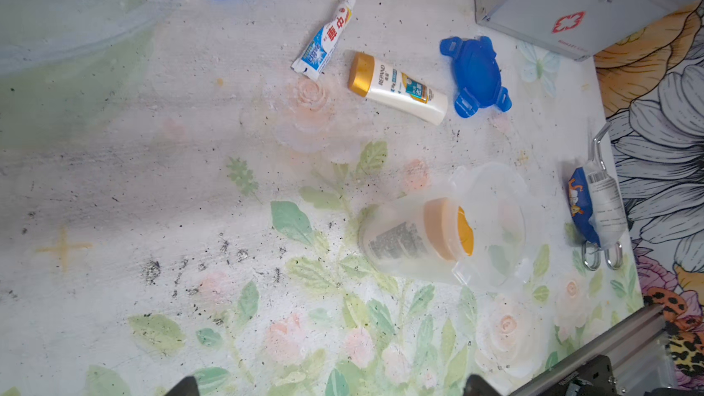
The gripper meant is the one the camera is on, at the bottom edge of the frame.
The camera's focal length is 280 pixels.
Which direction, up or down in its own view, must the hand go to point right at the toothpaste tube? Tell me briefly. Up.
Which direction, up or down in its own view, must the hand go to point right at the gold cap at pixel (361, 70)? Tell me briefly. Up.
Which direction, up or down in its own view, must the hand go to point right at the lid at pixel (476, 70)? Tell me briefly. Up.
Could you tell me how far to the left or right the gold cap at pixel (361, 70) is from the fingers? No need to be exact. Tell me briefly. Approximately 3 centimetres to the right.
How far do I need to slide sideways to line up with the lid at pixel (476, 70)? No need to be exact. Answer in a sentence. It's 19 centimetres to the right.
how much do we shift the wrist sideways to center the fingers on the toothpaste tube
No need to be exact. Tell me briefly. 3 centimetres to the left.
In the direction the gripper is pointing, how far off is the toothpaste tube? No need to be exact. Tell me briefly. 27 centimetres forward.
